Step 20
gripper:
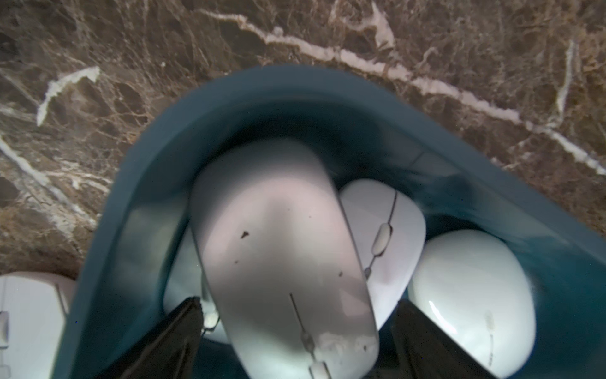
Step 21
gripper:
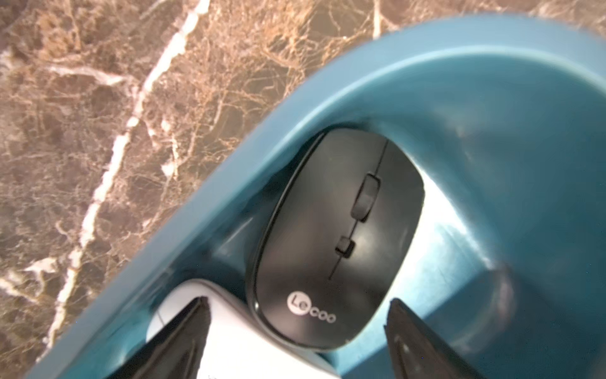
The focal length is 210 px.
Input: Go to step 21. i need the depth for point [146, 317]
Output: 4.4 inches.
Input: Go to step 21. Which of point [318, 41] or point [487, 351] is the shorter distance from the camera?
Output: Point [318, 41].
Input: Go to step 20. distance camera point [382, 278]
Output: 4.1 inches.
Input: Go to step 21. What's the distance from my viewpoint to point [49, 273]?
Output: 4.6 inches.
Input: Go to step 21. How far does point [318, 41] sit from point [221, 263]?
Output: 4.3 inches.
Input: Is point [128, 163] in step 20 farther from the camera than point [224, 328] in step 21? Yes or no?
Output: No.
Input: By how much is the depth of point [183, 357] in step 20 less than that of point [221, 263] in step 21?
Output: 1.2 inches.
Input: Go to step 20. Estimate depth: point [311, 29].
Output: 3.9 inches.
